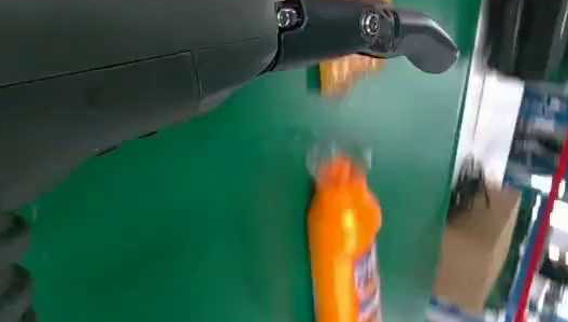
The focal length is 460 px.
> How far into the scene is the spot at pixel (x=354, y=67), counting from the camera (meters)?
0.454 meters.
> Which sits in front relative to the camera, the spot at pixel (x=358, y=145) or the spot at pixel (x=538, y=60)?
The spot at pixel (x=358, y=145).
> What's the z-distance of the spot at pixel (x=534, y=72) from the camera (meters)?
0.833 meters.
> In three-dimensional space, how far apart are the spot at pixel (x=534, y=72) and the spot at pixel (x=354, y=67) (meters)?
0.562 meters.
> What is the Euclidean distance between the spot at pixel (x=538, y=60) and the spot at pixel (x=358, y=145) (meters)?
0.525 meters.
